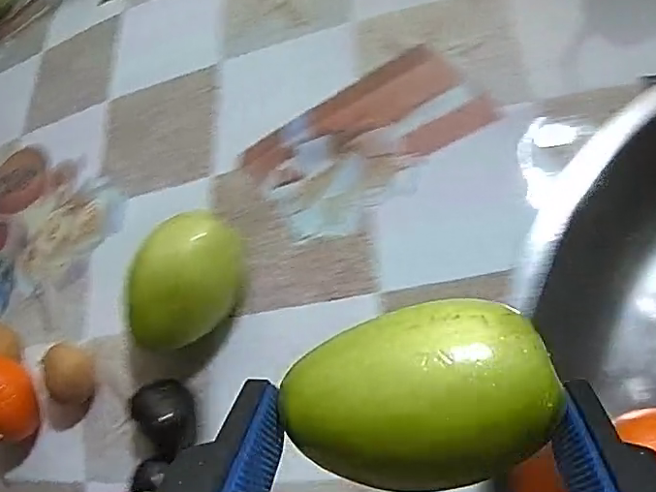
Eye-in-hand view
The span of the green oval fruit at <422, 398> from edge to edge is 1.4 inches.
